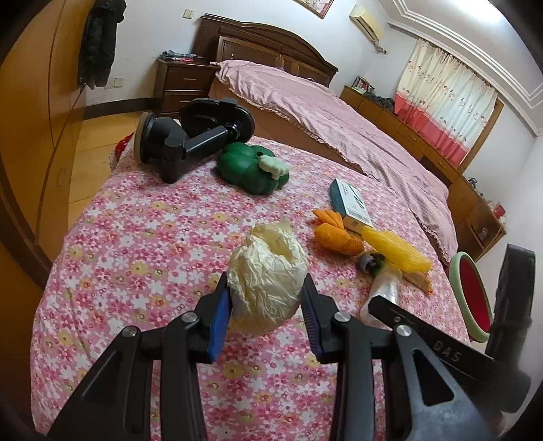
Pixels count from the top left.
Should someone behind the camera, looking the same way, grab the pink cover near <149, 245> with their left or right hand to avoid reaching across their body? left
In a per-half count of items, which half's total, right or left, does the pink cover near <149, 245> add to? left
